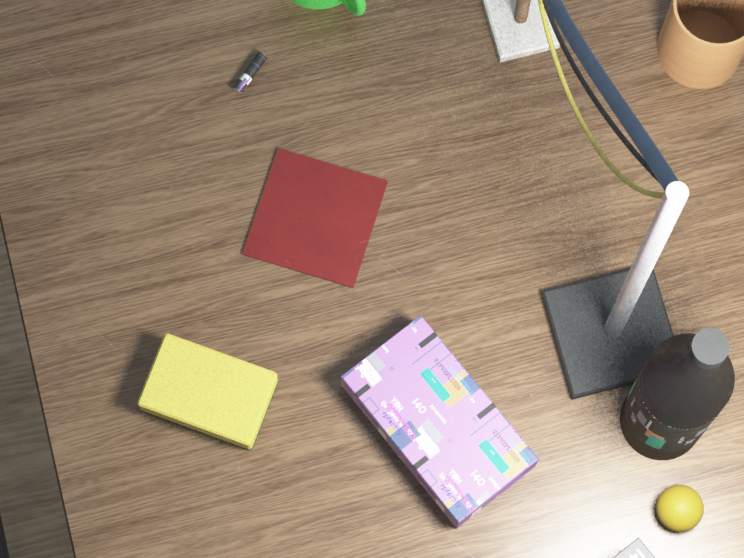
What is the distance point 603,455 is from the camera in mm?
2024

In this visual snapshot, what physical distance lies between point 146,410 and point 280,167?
267 mm

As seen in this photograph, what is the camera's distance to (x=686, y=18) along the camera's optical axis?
2130mm

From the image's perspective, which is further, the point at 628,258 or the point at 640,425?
the point at 628,258

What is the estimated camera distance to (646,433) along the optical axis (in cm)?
194.4

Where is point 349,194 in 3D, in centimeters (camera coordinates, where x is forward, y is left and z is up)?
(208.4, 2.2, 8.0)

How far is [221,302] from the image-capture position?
2.06m

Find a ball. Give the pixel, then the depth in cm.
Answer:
[680, 508], 196.9 cm

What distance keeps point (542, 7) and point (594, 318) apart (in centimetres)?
29.2

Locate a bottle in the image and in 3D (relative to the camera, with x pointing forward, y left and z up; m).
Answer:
[678, 394], at (1.820, -0.254, -0.096)

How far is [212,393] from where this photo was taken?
200.6cm

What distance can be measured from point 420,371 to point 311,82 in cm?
31.3

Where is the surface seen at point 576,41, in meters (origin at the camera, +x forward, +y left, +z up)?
(1.854, -0.173, 0.200)

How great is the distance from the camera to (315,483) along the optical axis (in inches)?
79.38

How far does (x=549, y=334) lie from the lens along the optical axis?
205.3 cm

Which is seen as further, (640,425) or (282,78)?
(282,78)

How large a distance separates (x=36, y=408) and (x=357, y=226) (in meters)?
0.81

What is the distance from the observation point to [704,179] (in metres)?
2.09
